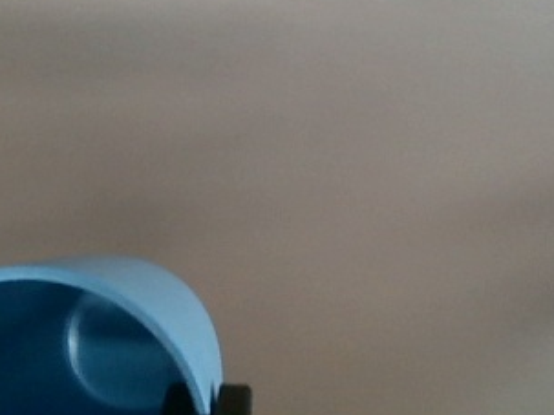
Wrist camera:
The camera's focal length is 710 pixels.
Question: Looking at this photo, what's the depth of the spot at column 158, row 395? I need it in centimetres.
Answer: 23.0 centimetres

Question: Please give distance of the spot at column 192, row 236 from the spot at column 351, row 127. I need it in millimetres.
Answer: 136 millimetres

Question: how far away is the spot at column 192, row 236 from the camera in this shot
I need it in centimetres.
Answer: 41.2 centimetres

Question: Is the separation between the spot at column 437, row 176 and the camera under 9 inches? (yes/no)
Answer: no

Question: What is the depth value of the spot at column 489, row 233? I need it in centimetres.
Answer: 61.1 centimetres

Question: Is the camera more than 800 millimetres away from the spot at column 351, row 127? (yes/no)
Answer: no

